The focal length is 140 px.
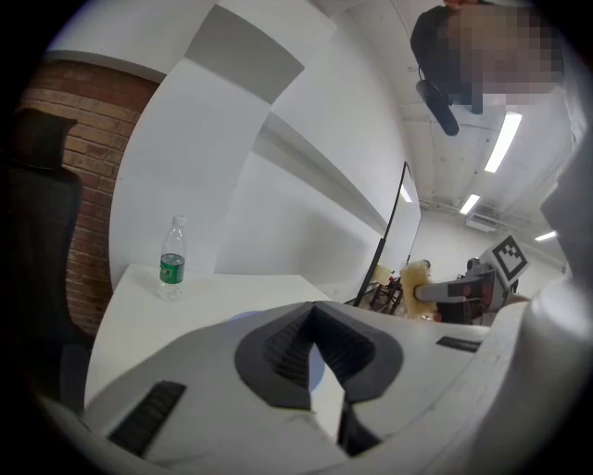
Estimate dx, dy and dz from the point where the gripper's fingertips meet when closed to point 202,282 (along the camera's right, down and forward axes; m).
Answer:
(-0.405, 0.136, 0.355)

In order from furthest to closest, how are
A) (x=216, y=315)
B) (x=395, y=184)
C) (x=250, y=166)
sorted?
(x=395, y=184) > (x=250, y=166) > (x=216, y=315)

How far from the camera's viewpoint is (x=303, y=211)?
1020 mm

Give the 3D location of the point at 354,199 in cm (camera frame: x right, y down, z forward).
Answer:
(54.0, -36.5, 138.6)

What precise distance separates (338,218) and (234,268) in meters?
0.988

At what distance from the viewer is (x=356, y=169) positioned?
3.501 ft

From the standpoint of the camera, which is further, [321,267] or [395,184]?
[395,184]

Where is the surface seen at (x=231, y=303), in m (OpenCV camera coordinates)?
(-0.251, 0.243, 0.427)

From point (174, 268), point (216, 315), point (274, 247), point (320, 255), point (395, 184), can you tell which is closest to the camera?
point (174, 268)

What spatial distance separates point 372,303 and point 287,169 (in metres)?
2.870

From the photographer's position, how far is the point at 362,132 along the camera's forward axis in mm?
1005

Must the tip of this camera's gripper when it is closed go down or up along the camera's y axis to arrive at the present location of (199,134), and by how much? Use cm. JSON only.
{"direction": "up", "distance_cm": 40.2}

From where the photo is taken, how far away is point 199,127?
344 mm

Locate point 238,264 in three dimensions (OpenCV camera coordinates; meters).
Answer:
(-0.390, 0.183, 0.788)

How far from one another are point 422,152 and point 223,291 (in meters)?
3.500

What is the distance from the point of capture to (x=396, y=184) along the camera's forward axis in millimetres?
1730

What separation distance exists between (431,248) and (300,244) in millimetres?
4224

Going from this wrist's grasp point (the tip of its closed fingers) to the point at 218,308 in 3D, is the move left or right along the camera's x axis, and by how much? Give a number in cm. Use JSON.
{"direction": "left", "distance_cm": 28.2}

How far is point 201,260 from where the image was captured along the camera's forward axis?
47.5 centimetres

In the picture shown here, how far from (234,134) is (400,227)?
127.3 cm

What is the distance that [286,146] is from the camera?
2.517ft

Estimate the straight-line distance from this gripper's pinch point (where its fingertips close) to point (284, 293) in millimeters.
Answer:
572

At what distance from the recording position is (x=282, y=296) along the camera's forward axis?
1.953ft

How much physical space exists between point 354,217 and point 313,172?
75.6cm

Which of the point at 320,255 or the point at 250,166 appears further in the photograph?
the point at 320,255

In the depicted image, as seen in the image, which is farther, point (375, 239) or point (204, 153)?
point (375, 239)

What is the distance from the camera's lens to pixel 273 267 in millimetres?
970
